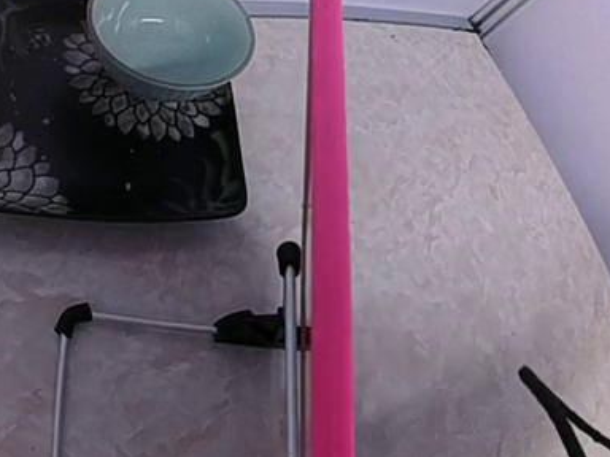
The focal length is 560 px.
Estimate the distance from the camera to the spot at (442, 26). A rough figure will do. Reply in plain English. Around 0.73 m.
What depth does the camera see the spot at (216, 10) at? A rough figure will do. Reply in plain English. Depth: 0.40 m.
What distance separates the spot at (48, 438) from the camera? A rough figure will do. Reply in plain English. 0.28 m or so.
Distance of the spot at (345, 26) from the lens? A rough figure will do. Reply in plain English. Estimated at 0.60 m.
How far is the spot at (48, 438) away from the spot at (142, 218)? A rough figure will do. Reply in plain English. The distance is about 0.15 m.
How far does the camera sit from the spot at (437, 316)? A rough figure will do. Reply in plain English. Around 0.47 m.
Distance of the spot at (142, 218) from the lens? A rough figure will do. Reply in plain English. Roughly 0.35 m from the viewpoint.
